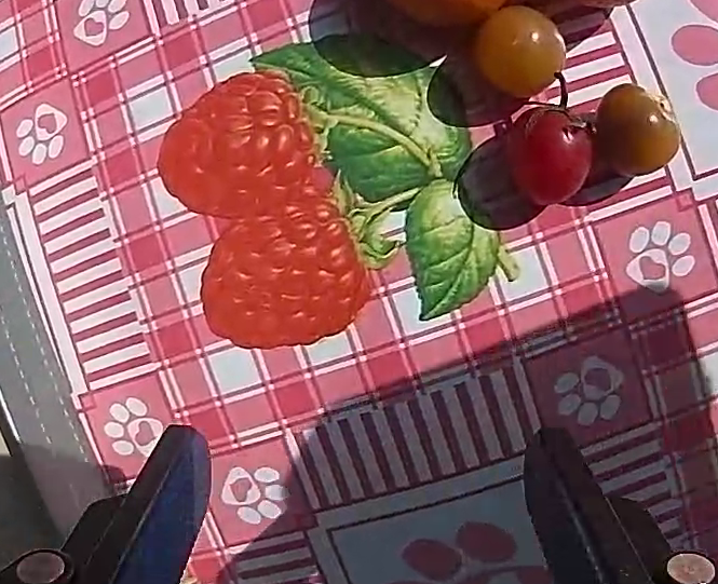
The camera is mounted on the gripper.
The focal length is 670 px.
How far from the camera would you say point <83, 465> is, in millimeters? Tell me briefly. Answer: From the viewpoint of this photo, point <83, 465> is 184 mm away.
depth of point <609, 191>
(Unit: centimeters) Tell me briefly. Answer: In camera coordinates, point <609, 191> has a depth of 16.9 cm.
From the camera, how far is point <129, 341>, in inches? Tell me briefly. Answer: In this image, the depth of point <129, 341> is roughly 7.5 in.
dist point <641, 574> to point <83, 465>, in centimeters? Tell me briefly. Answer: Point <641, 574> and point <83, 465> are 16.3 cm apart.
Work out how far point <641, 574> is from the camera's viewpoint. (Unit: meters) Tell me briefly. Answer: In this image, the depth of point <641, 574> is roughly 0.071 m.
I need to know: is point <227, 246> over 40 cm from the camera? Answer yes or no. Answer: No.
